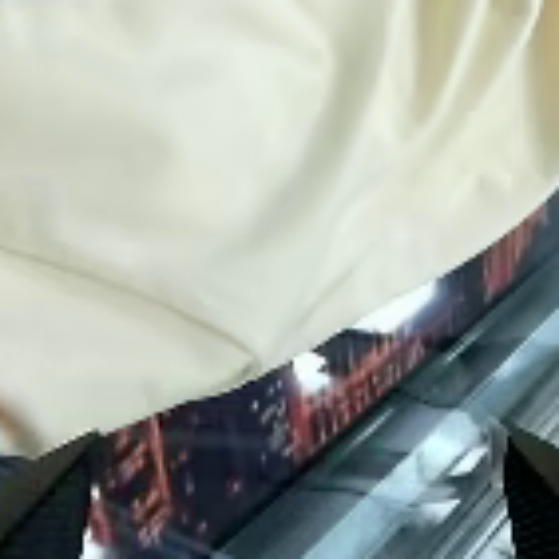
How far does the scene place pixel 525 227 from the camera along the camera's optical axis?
64.4 centimetres

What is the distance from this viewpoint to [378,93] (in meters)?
0.40

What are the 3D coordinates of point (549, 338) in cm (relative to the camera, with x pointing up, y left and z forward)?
(-4.4, -19.9, 69.8)

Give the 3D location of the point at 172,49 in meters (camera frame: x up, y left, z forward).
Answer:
(0.080, 0.037, 0.334)

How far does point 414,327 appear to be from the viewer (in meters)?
0.55

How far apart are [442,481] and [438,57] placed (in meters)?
0.28

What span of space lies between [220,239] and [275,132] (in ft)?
0.17

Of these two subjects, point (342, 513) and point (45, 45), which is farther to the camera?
point (342, 513)

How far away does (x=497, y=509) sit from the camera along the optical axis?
0.65 metres

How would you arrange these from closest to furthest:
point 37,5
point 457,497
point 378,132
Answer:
point 37,5 → point 378,132 → point 457,497

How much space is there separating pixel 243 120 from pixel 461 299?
28.4 centimetres

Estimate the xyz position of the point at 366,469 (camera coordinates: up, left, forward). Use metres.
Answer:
(-0.106, -0.048, 0.526)

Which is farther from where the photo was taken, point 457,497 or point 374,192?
point 457,497

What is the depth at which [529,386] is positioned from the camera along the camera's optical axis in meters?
0.69

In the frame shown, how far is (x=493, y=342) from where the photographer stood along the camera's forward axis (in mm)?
635

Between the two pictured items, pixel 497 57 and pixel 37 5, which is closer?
pixel 37 5

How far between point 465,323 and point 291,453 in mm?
180

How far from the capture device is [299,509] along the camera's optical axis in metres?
0.48

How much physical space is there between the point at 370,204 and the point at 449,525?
282 millimetres

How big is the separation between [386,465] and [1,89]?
1.085 feet

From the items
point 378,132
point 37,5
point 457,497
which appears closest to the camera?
point 37,5

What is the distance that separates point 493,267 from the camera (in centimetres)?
61.4

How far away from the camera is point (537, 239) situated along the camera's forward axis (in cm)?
66.1
